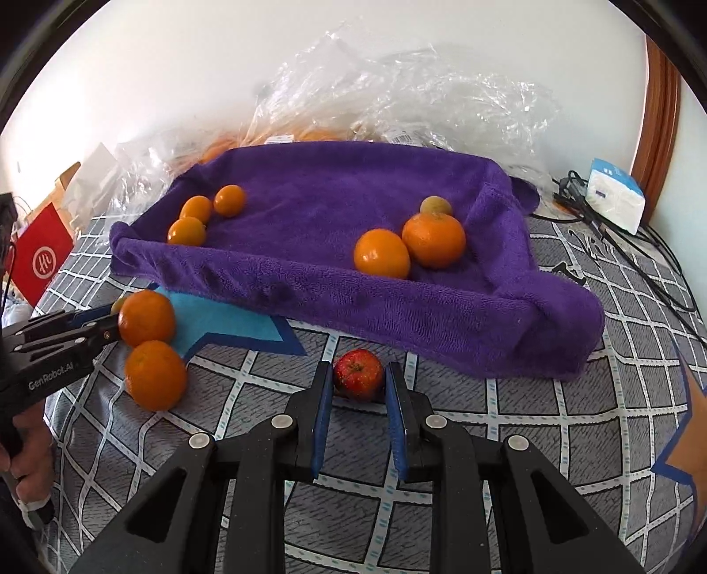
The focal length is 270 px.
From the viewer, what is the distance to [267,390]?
12.6 cm

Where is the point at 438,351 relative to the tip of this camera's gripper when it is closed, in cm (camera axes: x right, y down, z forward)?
(3.8, -1.2, -0.2)

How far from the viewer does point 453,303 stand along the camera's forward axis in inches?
4.50

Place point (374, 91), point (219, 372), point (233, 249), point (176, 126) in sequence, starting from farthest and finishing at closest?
point (176, 126), point (374, 91), point (233, 249), point (219, 372)

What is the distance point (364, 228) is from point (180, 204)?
210 millimetres

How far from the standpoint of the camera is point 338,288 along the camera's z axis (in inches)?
5.07

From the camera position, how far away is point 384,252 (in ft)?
0.48

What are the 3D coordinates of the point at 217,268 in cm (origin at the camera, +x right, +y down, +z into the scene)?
(-8.5, -1.9, 14.8)

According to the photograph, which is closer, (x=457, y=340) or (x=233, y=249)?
(x=457, y=340)

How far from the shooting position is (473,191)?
9.02 inches

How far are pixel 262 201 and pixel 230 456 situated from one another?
9.45 inches

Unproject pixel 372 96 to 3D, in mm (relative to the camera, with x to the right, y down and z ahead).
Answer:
(20, -286, 303)

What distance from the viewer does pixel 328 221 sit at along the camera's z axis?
0.21 metres

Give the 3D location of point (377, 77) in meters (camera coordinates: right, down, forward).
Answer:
(0.026, -0.310, 0.284)

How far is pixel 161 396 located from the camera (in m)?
0.11

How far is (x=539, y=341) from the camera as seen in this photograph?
0.357ft

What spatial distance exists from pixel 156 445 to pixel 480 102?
1.447 ft

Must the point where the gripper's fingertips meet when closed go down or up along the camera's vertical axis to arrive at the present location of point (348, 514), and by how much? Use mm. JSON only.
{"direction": "down", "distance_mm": 50}

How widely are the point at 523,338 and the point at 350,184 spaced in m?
0.21

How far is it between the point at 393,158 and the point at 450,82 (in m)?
0.14

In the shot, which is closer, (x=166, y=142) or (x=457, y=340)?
(x=457, y=340)

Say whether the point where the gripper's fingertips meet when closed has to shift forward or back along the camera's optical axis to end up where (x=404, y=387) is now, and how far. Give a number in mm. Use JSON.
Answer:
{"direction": "back", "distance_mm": 31}

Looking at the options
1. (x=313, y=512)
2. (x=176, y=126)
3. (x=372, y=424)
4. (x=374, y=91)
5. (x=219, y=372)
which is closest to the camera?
(x=313, y=512)

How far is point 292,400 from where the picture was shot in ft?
0.30

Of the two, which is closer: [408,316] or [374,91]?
[408,316]

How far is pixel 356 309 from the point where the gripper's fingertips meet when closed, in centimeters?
3.3

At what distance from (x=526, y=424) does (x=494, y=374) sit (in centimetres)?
3.2
